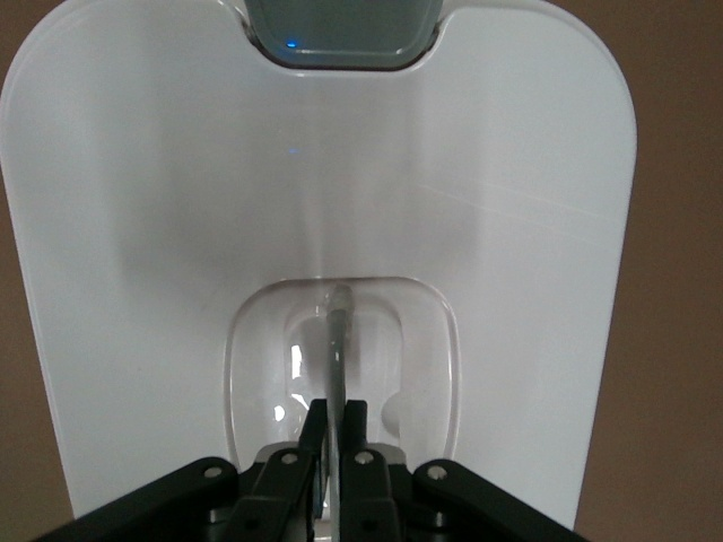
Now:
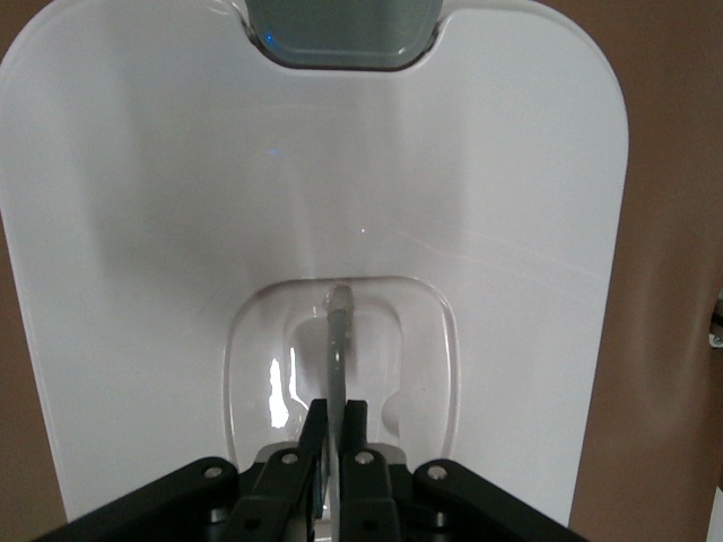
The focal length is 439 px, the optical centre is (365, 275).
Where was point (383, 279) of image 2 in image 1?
moved
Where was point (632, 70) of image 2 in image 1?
out of view
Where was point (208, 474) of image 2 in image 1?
on the gripper
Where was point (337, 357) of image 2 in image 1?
moved
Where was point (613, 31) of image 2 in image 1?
out of view
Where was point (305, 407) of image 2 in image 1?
moved
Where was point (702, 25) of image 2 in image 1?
out of view
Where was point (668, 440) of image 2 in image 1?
out of view
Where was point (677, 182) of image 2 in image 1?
out of view
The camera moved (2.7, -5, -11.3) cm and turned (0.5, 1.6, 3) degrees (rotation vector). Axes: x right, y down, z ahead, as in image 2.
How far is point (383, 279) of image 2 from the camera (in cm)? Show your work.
In image 1: it moved, so can't triangulate
Estimated depth ≈ 15.4 cm
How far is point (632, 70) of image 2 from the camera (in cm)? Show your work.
In image 1: out of view, so can't triangulate
Estimated depth ≈ 39.8 cm
